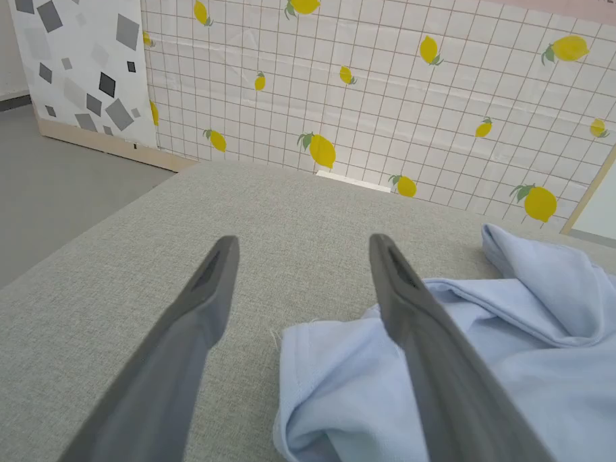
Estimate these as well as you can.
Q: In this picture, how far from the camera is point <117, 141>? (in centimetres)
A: Roughly 112 centimetres
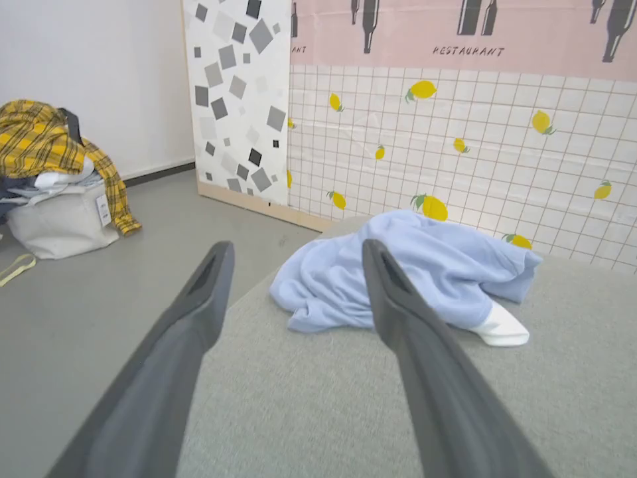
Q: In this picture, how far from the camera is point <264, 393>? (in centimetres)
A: Roughly 29 centimetres
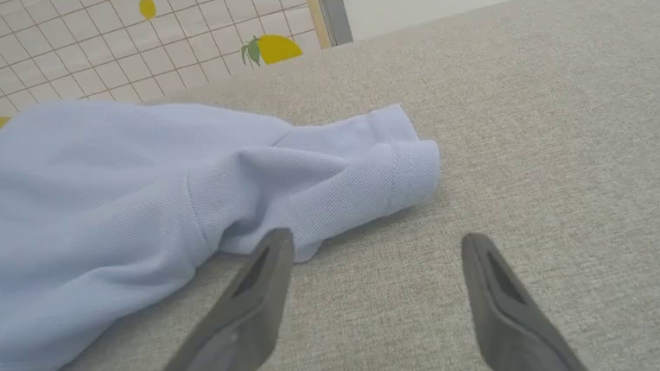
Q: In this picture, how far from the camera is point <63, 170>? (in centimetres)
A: Roughly 22 centimetres
